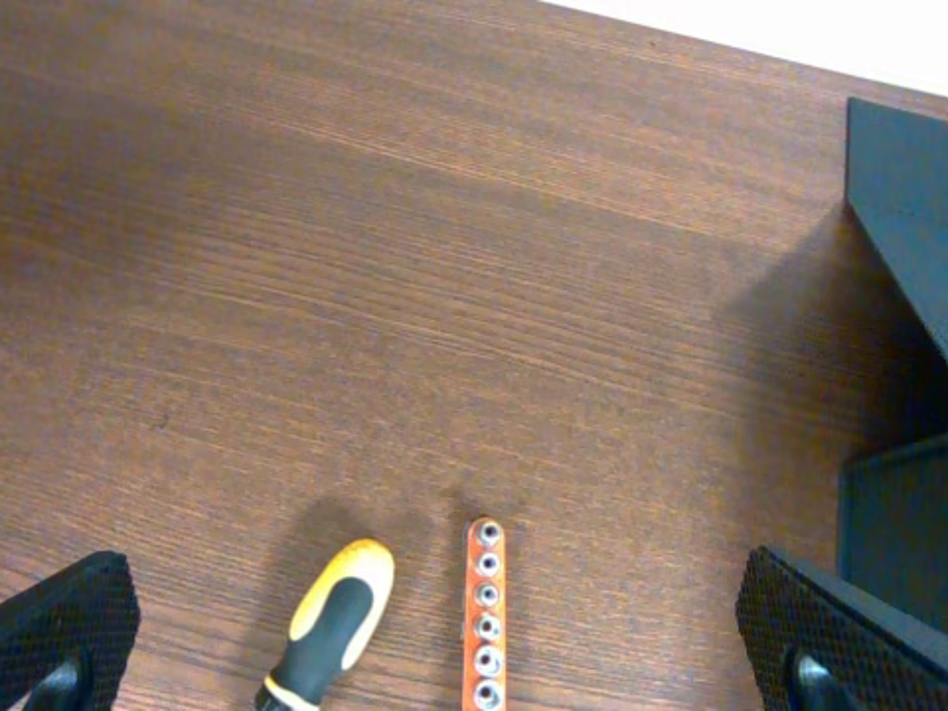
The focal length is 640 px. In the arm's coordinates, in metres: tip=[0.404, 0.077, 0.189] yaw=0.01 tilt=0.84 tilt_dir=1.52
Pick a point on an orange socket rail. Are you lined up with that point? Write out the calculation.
Orange socket rail: pixel (486, 536)
Going straight down, the gripper lands at: (407, 601)
Gap right in the image ≈ 0.033 m
Gap up in the image ≈ 0.027 m
Image right, in the arm's axes = (cos(yaw), sin(yaw)) = (cos(0.01), sin(0.01)) = (1.000, 0.010)
Image up, in the arm's axes = (-sin(yaw), cos(yaw)) = (-0.010, 1.000)
Move = gap right × image right + gap up × image up = 0.033 × (1.000, 0.010) + 0.027 × (-0.010, 1.000) = (0.033, 0.027) m
Target = tip + move = (0.404, 0.077) + (0.033, 0.027) = (0.437, 0.104) m
Length of the move = √(0.033² + 0.027²) = 0.043 m
Lined up (within 0.02 m)? 0.043 ≥ 0.02, so no
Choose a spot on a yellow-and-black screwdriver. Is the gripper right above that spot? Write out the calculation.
Yellow-and-black screwdriver: pixel (336, 615)
Going straight down, the gripper lands at: (407, 601)
Gap right in the image ≈ -0.028 m
Gap up in the image ≈ -0.006 m
Image right, in the arm's axes = (cos(yaw), sin(yaw)) = (cos(0.01), sin(0.01)) = (1.000, 0.010)
Image up, in the arm's axes = (-sin(yaw), cos(yaw)) = (-0.010, 1.000)
Move = gap right × image right + gap up × image up = -0.028 × (1.000, 0.010) + (-0.006) × (-0.010, 1.000) = (-0.028, -0.006) m
Target = tip + move = (0.404, 0.077) + (-0.028, -0.006) = (0.376, 0.071) m
Length of the move = √((-0.028)² + (-0.006)²) = 0.029 m
Lined up (within 0.02 m)? 0.029 ≥ 0.02, so no
